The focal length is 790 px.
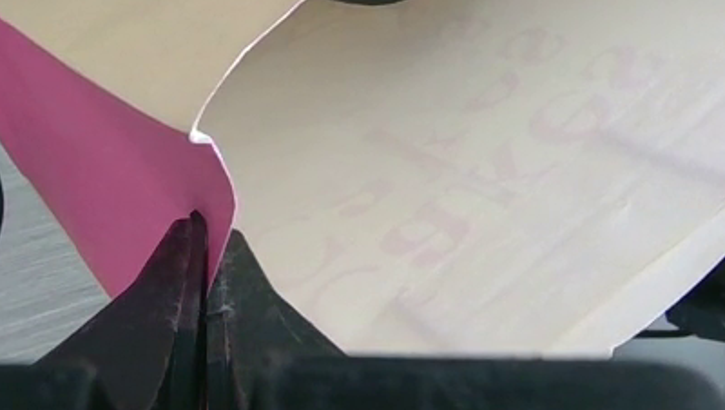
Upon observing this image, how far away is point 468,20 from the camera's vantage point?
1.180 ft

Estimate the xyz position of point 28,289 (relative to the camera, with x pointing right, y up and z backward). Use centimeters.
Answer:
(-16.9, -4.4, -38.0)

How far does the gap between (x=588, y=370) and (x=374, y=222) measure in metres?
0.219

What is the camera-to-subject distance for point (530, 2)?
36.1 cm

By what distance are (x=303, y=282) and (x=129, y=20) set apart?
4.66 inches

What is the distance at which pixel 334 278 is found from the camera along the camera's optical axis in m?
0.234

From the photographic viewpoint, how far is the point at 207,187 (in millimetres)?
115

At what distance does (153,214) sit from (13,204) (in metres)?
0.256

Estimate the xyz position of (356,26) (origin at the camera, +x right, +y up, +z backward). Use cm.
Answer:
(-0.4, 8.3, -36.5)

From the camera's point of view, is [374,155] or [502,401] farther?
[374,155]

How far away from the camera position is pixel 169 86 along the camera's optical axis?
0.362 feet

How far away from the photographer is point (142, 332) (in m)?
0.088

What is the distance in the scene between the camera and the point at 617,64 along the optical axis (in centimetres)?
32.2

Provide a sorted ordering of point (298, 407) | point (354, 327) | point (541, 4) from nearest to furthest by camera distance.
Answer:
point (298, 407), point (354, 327), point (541, 4)

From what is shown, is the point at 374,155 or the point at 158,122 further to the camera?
the point at 374,155

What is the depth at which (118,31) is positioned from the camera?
127mm

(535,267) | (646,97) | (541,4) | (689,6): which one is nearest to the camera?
(535,267)

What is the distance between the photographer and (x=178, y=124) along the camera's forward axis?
4.16 inches

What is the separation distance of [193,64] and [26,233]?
0.293 meters

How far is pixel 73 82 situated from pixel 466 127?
199mm

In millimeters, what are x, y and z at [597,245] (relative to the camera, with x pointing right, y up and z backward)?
(70, -12, -258)

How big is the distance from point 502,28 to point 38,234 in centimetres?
24.0

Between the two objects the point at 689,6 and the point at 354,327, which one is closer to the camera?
the point at 354,327
